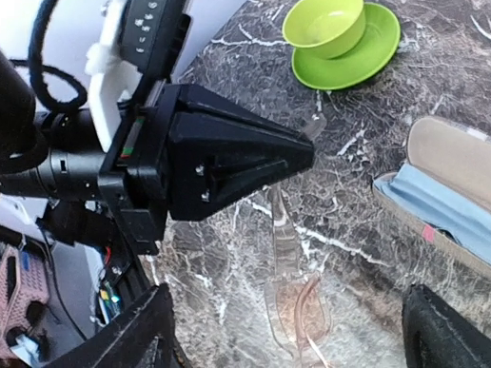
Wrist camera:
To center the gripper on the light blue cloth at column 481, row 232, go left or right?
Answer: right
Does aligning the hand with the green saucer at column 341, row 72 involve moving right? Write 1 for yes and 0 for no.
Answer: 1
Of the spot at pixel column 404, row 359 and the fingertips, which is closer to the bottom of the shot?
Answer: the spot at pixel column 404, row 359
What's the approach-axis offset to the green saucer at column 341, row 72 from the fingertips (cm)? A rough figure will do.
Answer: 33
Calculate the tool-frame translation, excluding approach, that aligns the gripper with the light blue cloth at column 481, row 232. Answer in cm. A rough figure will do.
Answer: right: 15, down: 8
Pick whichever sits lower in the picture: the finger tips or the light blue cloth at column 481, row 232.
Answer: the finger tips
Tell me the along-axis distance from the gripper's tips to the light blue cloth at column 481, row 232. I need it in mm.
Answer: 108
